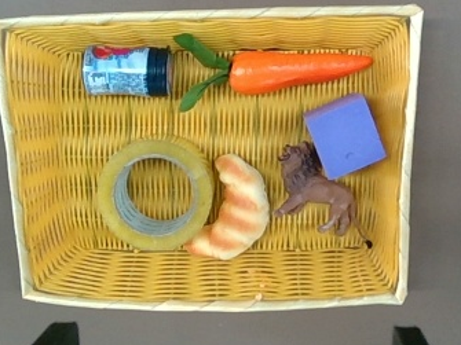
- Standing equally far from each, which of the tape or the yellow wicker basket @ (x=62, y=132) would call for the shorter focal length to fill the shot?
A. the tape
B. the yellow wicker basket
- B
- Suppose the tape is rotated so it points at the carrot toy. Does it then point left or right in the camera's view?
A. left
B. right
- B
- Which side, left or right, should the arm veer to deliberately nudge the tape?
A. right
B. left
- B
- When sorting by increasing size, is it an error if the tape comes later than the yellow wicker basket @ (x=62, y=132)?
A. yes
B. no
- A
